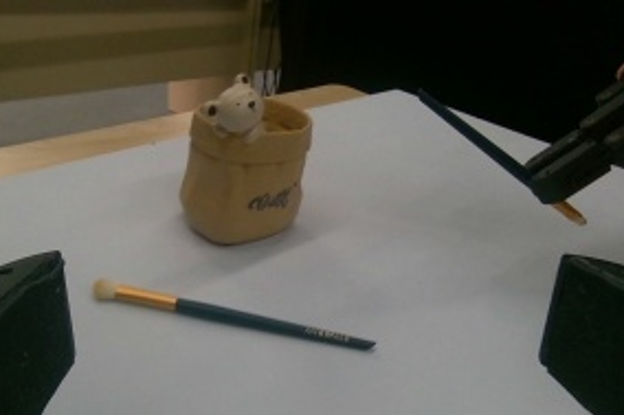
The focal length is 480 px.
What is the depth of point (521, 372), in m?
0.255
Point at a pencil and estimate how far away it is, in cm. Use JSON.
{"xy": [110, 290], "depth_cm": 26.3}
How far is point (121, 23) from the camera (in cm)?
154.1
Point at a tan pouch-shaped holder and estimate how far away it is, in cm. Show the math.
Location: (242, 181)
Edge pixels: (187, 162), (300, 179)
Size in the image = √((300 − 187)² + (179 − 162)²) = 114 px
Physical size ≈ 7.4 cm
Distance = focal length × physical size / size in the image = 480 × 7.4 / 114 = 31.2 cm
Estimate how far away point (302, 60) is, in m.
1.527
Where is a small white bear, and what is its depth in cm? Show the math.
Location: (236, 110)
Edge pixels: (224, 93), (254, 138)
Size in the image = √((254 − 224)² + (138 − 93)²) = 54 px
Physical size ≈ 3.0 cm
Distance = focal length × physical size / size in the image = 480 × 3.0 / 54 = 26.7 cm
